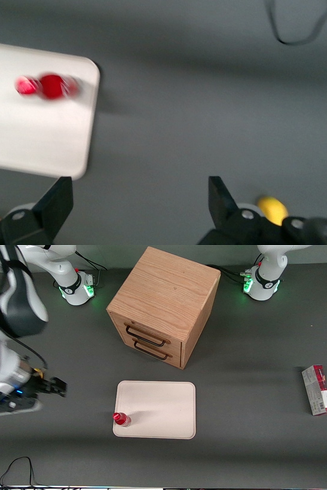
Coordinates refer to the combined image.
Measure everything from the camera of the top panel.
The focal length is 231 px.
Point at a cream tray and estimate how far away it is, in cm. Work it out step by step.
Location: (19, 137)
Edge pixels: (12, 170), (30, 49)
Size in the image = √((30 − 12)² + (170 − 49)²) = 122 px
Real size ≈ 27.1 cm
Depth = focal length × real size ÷ size in the image = 231 × 27.1 ÷ 122 = 51.3 cm
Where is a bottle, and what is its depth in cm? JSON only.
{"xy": [48, 87], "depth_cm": 37.7}
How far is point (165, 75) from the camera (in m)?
0.51
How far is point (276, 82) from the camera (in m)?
0.51
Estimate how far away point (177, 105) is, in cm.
51.3
